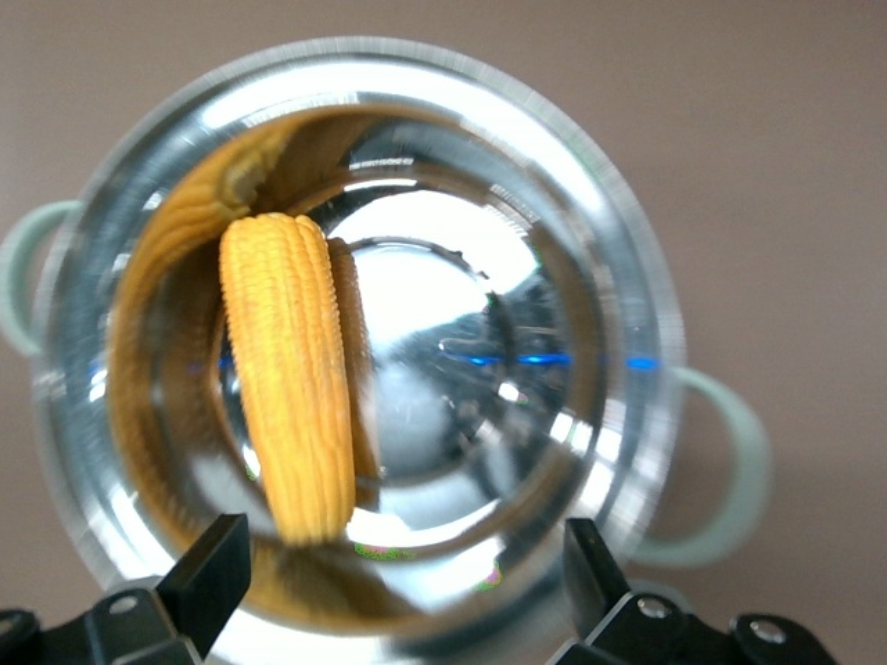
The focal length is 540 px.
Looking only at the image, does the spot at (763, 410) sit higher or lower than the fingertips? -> The spot at (763, 410) is higher in the image.
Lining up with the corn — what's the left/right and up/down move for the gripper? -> 5.8 cm left and 2.8 cm up, then it's aligned.
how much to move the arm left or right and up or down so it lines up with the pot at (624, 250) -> Move 7.1 cm right and 8.6 cm up.
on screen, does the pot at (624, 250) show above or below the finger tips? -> The pot at (624, 250) appears above the finger tips in the picture.
